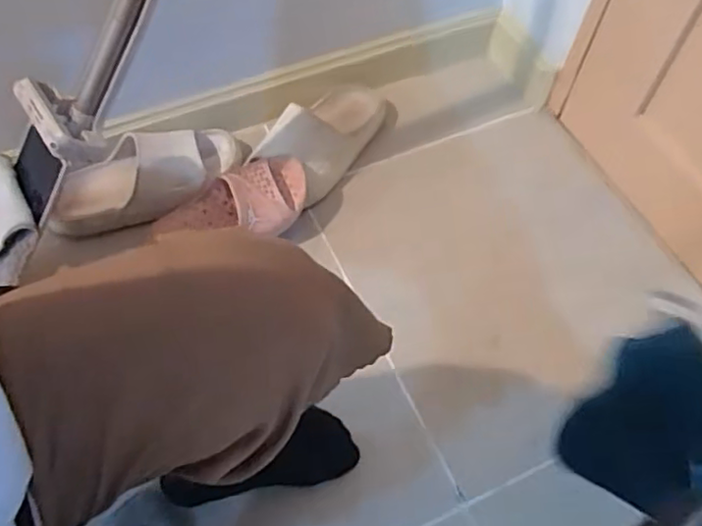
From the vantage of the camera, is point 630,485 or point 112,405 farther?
point 630,485

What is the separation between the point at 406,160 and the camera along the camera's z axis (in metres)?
0.976

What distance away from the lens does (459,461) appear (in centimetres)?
76.5

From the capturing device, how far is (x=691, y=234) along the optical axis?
2.895 feet

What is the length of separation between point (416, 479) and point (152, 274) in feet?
1.607

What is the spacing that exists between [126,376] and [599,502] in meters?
0.560

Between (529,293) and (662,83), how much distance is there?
33.1 cm

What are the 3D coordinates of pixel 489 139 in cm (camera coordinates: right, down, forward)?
(21.8, -19.4, 98.4)

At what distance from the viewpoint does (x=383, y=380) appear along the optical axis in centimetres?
78.7

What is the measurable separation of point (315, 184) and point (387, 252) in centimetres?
15.1

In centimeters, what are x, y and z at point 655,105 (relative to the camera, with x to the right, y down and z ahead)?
(41.9, -21.7, 86.1)

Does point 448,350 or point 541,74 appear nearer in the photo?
point 448,350

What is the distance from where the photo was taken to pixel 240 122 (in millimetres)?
985

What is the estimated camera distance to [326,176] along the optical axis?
927 millimetres

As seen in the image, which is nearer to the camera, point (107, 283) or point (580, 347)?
point (107, 283)

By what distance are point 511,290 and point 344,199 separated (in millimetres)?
280

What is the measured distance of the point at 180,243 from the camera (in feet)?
1.316

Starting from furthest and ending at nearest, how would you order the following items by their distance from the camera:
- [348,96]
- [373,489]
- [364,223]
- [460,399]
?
[348,96] → [364,223] → [460,399] → [373,489]

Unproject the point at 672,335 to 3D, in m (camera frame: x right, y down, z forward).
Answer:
(0.314, 0.071, 0.612)

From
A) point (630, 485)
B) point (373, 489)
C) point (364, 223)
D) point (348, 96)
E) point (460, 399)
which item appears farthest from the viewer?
point (348, 96)

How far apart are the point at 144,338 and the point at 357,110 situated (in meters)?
0.712

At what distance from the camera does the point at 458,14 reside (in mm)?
1057

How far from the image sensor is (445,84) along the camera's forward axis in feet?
3.674
